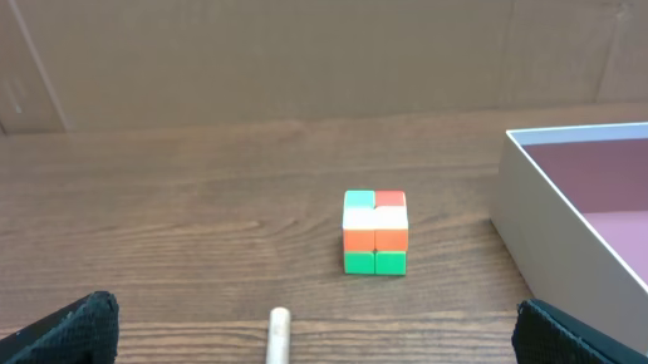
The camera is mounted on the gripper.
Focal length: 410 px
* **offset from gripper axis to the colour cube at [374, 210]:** right 4 centimeters, down 10 centimeters
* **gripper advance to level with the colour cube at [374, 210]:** 20 centimeters
